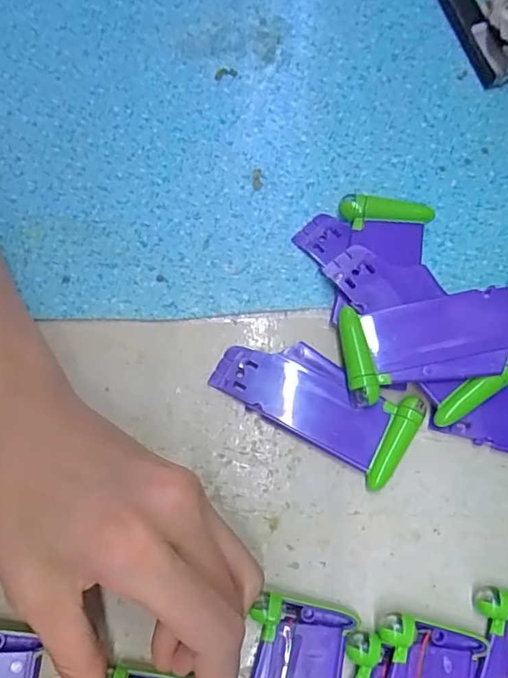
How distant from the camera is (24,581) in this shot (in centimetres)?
18.1

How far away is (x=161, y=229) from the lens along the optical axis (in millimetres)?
271

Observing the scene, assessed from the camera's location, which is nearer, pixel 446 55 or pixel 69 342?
pixel 69 342

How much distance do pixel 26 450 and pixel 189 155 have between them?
16.9 cm

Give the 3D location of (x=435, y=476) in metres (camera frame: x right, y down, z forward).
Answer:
(0.080, 0.061, 0.232)

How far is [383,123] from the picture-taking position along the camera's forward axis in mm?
291

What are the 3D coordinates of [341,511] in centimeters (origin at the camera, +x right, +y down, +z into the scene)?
(3.8, 7.6, 22.9)

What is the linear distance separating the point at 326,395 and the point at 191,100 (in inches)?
6.68

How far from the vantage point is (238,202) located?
27.7 cm

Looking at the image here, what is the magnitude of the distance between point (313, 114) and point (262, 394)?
5.96 inches

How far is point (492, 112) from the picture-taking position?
29.1 cm

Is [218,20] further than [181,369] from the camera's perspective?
Yes

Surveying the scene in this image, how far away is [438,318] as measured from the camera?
235 millimetres

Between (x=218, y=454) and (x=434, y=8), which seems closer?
(x=218, y=454)

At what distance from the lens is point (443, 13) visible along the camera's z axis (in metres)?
0.31

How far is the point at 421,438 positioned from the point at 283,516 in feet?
0.23

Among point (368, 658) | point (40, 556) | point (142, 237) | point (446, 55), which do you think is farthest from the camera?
point (446, 55)

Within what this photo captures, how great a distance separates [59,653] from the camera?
188mm

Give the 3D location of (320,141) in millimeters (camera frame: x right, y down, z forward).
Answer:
(34, -99, 287)

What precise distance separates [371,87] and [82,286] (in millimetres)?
182

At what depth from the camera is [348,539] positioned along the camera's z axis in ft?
0.74

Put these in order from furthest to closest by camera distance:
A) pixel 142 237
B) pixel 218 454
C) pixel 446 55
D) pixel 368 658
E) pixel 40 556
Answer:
pixel 446 55 > pixel 142 237 > pixel 218 454 > pixel 368 658 > pixel 40 556

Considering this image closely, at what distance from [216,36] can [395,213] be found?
14.1cm
